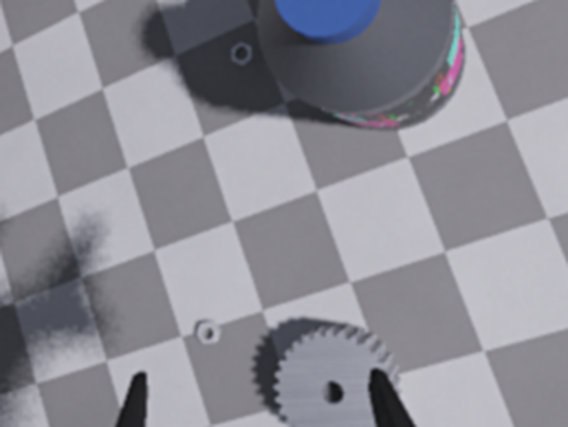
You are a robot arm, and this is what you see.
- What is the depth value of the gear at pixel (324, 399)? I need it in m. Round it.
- About 0.34 m from the camera.
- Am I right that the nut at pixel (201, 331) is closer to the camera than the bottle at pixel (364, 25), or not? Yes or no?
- No.
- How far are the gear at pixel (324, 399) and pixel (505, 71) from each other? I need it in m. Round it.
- That's roughly 0.16 m.
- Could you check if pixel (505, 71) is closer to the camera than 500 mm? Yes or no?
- Yes.
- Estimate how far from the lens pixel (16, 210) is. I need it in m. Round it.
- It's roughly 0.41 m from the lens.
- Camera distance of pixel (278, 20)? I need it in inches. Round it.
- Maybe 10 in.
